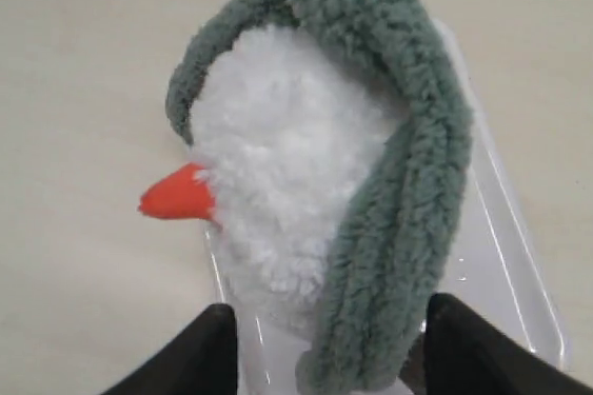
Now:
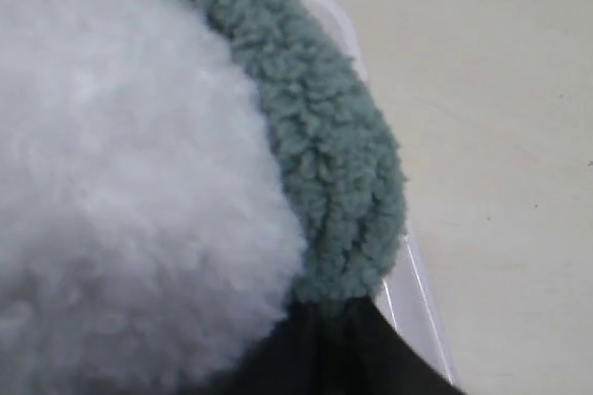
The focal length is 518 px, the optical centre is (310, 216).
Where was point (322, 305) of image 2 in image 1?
moved
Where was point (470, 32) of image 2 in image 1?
[558, 28]
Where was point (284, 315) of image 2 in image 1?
moved
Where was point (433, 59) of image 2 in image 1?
[526, 53]
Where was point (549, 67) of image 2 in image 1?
out of view
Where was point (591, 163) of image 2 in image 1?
out of view
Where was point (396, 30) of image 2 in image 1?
[494, 32]
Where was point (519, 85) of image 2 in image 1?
out of view
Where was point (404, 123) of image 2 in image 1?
[504, 107]
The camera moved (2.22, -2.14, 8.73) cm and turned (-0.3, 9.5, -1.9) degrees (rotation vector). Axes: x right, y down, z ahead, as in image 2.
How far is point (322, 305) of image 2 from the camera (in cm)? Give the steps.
Same point in image 1: it moved, so can't triangulate
Depth by eye ≈ 10.9 cm
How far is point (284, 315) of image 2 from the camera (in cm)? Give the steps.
Same point in image 1: it moved, so can't triangulate
Depth by eye ≈ 10.5 cm
